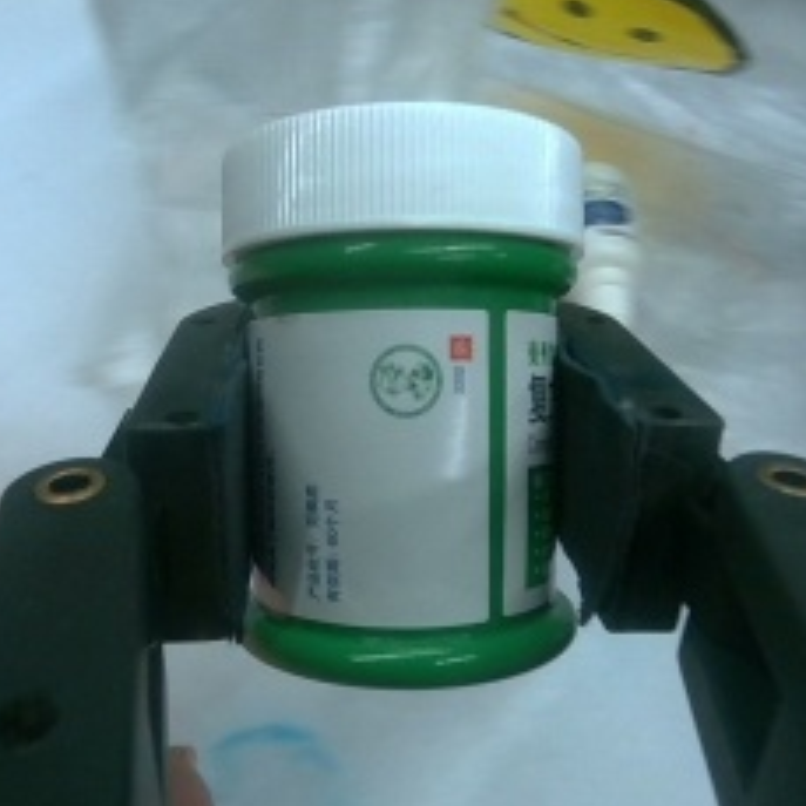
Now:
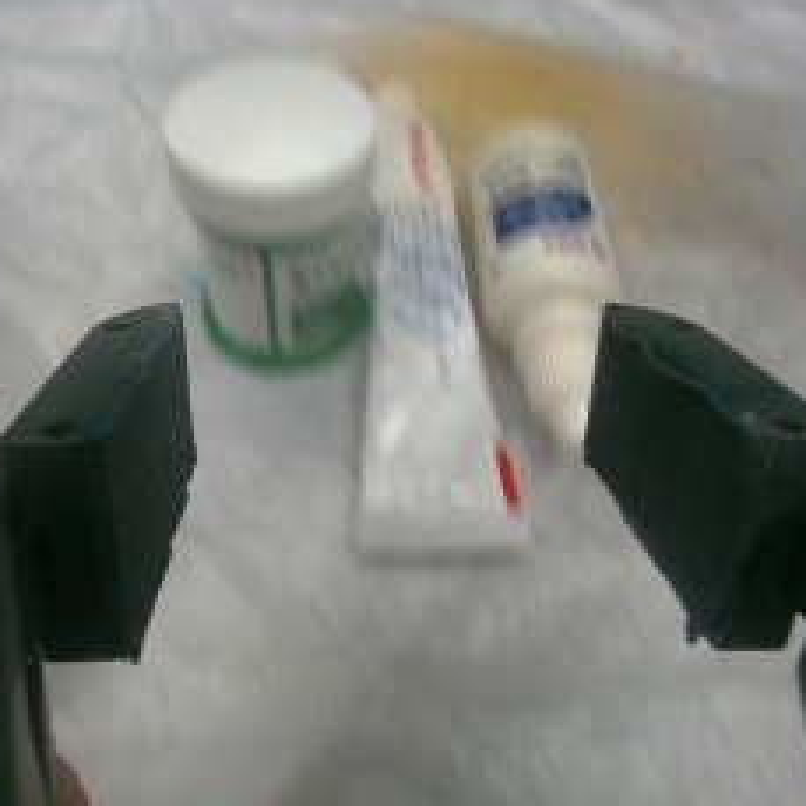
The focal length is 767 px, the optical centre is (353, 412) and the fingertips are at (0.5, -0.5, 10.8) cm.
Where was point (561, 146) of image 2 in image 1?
[611, 179]
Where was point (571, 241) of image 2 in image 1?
[617, 235]
